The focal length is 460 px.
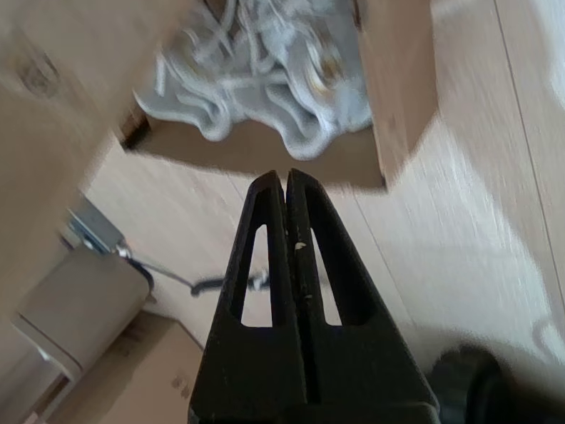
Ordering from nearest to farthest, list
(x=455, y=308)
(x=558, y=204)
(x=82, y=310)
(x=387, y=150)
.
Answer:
(x=387, y=150) → (x=558, y=204) → (x=455, y=308) → (x=82, y=310)

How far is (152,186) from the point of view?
844 millimetres

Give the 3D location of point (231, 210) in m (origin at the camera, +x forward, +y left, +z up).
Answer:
(0.756, 0.085, 0.003)

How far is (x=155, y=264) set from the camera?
1129 mm

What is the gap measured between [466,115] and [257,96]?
20.1 centimetres

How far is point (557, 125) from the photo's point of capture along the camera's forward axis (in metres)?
0.387

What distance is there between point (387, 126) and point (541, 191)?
207 mm

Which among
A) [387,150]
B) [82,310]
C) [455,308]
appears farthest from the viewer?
[82,310]

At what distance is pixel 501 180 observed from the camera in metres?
0.453

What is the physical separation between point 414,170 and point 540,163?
11.8 cm

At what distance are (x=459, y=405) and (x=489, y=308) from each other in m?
0.130

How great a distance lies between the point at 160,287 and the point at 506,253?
0.920 metres

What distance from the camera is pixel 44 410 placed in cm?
116.2

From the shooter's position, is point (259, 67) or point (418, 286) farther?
point (418, 286)

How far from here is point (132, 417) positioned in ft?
3.717

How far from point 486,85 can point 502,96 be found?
0.016 metres

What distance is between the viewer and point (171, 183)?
0.794 meters

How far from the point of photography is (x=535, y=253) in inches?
19.38

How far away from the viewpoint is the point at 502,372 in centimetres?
66.7

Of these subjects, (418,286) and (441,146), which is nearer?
(441,146)

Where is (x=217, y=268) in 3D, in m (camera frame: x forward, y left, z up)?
(0.946, 0.136, -0.116)

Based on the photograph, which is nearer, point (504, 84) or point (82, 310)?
point (504, 84)

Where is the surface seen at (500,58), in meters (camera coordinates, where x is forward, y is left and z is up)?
(0.372, -0.171, 0.121)
